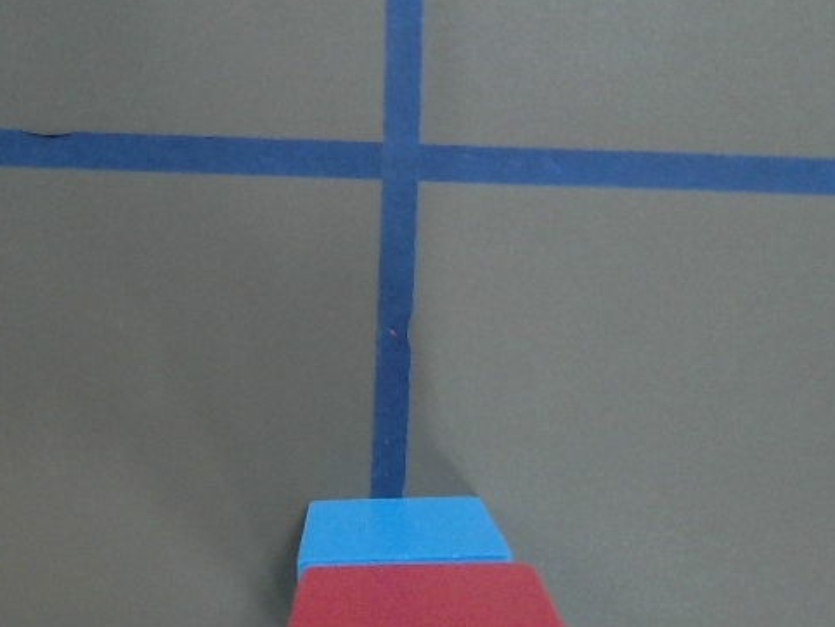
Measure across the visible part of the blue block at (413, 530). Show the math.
Physical size ≈ 4.9 cm
Edges: (301, 538), (495, 525)
Size in pixels = √((495 − 301)² + (538 − 525)²) = 194 px
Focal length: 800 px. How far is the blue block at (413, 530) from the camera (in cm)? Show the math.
Distance from the camera = focal length × physical size / size in pixels = 800 × 4.9 / 194 = 20.2 cm
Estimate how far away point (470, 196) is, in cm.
22.3
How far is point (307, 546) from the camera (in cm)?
19.5
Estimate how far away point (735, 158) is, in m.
0.22
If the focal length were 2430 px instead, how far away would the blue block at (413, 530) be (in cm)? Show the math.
Distance from the camera = focal length × physical size / size in pixels = 2430 × 4.9 / 194 = 61.4 cm
